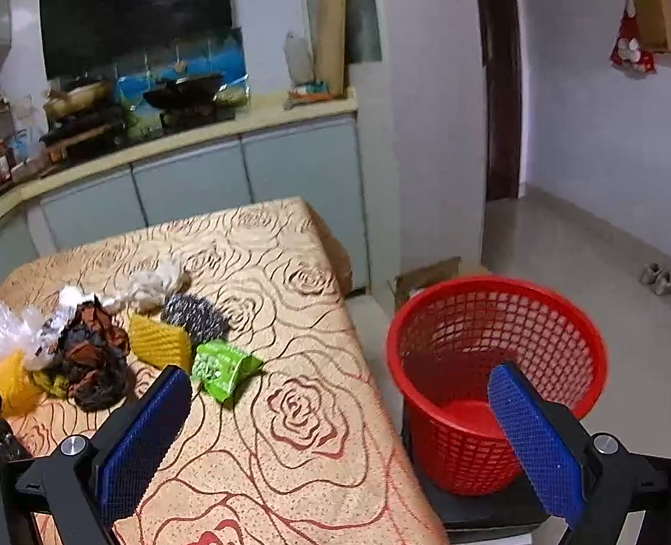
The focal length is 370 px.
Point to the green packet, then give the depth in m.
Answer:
(224, 367), 0.279 m

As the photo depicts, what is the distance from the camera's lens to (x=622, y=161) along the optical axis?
4.711 feet

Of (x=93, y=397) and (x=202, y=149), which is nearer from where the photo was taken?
(x=93, y=397)

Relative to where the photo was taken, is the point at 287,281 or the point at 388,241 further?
the point at 388,241

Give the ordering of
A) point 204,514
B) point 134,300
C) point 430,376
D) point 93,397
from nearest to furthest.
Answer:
point 204,514
point 93,397
point 134,300
point 430,376

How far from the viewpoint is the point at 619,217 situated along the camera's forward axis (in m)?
1.570

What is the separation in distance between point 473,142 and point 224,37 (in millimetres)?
1146

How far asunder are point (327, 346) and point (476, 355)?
0.207 m

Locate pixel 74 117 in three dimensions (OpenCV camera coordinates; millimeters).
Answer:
(-949, -557, 999)

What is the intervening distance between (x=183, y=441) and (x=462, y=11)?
112.9 centimetres

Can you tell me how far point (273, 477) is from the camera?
0.695ft

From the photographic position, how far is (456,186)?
106.9 cm

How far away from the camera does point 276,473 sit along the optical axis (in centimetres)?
21.4

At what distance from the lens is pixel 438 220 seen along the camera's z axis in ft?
3.639

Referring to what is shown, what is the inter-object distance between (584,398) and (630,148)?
6.168ft

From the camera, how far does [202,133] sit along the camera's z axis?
101.7 cm

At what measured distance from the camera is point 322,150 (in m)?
1.163

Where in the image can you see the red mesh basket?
[499,352]

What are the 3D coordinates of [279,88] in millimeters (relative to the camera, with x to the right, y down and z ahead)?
(-258, -836, 1512)
